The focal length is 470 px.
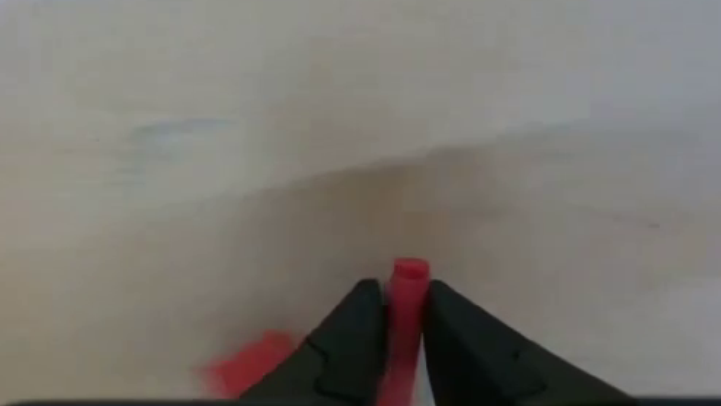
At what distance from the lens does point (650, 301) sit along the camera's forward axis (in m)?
0.118

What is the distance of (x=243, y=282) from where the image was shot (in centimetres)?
10.7

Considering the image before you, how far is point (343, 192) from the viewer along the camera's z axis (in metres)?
0.107

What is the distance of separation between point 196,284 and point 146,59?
4.9cm

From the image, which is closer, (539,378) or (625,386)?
(539,378)

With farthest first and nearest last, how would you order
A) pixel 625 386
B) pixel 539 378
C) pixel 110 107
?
pixel 625 386 → pixel 110 107 → pixel 539 378

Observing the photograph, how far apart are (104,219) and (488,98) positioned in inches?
3.51

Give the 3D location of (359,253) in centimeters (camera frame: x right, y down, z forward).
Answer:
(0.0, 1.2, 10.9)

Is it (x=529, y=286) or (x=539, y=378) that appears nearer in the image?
(x=539, y=378)

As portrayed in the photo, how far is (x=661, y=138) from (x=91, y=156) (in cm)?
13.0

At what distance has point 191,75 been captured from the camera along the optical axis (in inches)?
3.96

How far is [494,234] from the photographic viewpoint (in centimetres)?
11.2

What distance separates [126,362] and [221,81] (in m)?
0.068

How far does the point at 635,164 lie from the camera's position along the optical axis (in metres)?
0.113

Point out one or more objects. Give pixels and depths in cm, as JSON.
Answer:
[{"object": "thin red stick", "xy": [410, 272], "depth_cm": 10.2}]

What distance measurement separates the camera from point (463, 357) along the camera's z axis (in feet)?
0.247

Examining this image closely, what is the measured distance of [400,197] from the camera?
4.26 inches

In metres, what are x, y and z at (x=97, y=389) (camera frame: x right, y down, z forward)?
(-0.061, 0.043, 0.107)
